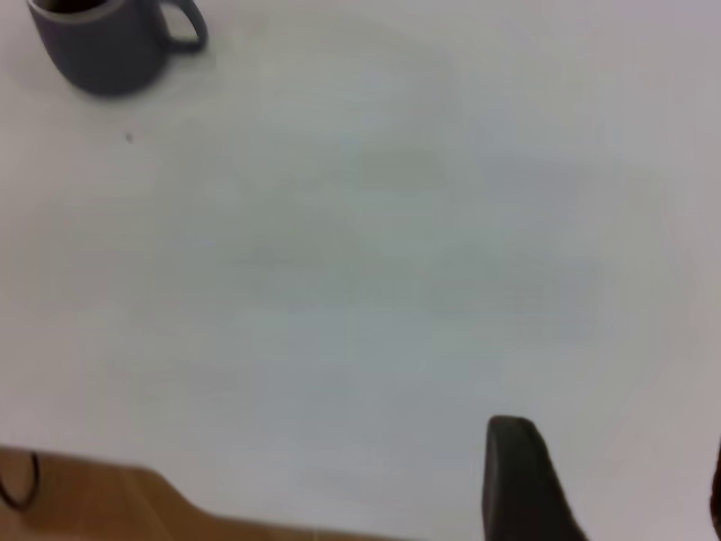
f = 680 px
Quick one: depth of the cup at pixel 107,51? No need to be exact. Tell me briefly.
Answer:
21 inches or so.
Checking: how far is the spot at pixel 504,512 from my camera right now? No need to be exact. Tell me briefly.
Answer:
Around 4 inches.
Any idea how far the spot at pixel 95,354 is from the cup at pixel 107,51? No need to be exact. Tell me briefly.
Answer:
Roughly 9 inches in a straight line.
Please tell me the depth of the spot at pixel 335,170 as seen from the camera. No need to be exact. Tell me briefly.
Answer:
Maybe 21 inches.
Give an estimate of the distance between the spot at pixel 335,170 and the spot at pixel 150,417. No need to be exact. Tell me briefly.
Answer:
~9 inches
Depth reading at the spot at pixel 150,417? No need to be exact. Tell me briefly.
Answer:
About 19 inches from the camera.
